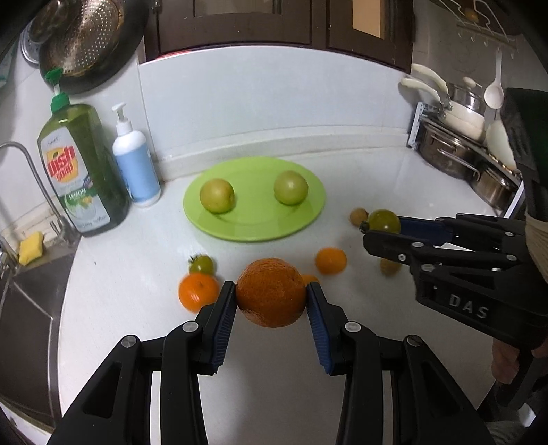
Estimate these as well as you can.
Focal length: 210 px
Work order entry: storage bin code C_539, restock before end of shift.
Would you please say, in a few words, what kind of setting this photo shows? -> A kitchen countertop beside a sink
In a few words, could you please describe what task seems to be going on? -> Picking up a round orange fruit
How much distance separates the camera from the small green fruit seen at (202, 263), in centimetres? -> 21.7
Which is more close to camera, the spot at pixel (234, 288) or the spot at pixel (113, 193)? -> spot at pixel (234, 288)
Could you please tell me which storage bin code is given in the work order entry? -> C_539
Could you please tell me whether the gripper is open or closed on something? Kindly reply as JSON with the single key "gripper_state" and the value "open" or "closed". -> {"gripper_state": "closed"}
